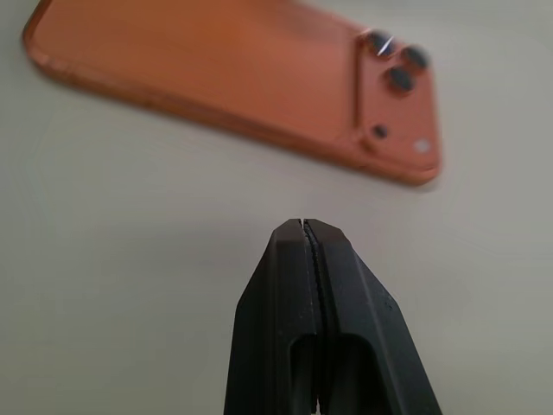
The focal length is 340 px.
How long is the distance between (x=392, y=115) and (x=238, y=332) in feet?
0.411

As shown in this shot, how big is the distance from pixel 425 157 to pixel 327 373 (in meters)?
0.121

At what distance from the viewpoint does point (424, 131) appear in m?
0.156

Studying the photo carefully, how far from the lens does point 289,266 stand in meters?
0.068

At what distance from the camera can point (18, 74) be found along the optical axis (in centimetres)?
11.2

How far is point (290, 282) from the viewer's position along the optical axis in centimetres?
6.4

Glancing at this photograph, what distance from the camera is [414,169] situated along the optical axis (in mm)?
147

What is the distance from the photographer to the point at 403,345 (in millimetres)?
60

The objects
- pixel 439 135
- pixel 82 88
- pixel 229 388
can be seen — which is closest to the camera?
pixel 229 388

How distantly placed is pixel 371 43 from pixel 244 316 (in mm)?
153

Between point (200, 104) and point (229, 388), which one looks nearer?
point (229, 388)

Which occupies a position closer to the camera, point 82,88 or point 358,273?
point 358,273

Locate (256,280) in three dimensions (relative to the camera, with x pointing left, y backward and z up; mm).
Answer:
(3, -71, -15)

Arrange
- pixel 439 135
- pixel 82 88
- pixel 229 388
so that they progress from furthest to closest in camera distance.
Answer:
pixel 439 135
pixel 82 88
pixel 229 388

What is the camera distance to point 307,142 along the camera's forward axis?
5.33 inches

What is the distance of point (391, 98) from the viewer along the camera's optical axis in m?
0.157

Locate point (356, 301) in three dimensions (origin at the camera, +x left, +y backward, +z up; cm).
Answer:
(-1.5, -6.2, -1.7)

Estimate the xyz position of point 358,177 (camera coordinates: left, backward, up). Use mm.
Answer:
(-36, -144, 13)

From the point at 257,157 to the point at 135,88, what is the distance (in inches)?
1.96

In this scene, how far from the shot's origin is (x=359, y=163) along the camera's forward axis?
14.3 centimetres

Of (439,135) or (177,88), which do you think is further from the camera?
(439,135)

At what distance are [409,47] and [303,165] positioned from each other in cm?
9.9

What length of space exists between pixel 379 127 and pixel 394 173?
0.021 m
